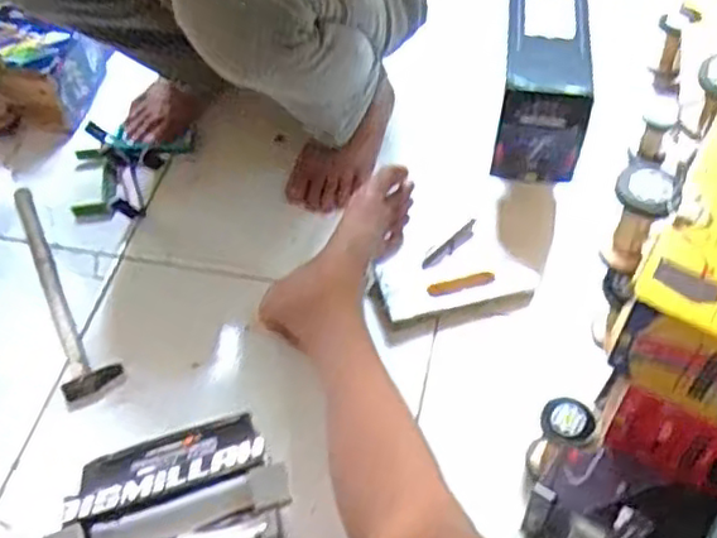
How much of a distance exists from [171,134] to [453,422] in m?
0.499

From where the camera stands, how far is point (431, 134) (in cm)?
110.0

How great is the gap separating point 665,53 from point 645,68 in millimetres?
45

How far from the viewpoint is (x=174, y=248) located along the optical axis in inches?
40.72

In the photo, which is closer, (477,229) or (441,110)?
(477,229)

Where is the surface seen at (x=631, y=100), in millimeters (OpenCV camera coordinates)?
(382, -236, 1096)

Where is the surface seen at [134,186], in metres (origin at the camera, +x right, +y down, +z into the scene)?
(-0.281, -0.104, 1.006)

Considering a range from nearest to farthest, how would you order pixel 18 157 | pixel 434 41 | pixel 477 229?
pixel 477 229, pixel 18 157, pixel 434 41

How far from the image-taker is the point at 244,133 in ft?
3.367

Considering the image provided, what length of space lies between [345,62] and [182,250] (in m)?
0.355

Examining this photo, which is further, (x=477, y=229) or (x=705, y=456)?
(x=477, y=229)

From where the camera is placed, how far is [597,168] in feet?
3.400

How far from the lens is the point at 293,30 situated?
69.7 cm

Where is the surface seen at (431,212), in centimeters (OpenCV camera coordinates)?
(9.1, -7.0, 98.9)

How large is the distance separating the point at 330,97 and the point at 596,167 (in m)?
0.401

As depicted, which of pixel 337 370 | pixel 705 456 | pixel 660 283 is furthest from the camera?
pixel 337 370

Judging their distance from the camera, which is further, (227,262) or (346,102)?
(227,262)

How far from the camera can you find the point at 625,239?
0.644m

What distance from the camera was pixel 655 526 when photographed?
66.9 cm

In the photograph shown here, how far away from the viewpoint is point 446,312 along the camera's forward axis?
36.01 inches

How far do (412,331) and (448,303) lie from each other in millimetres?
55

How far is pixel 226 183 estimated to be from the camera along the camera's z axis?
1.036 meters

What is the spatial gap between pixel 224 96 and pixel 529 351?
49.4 cm
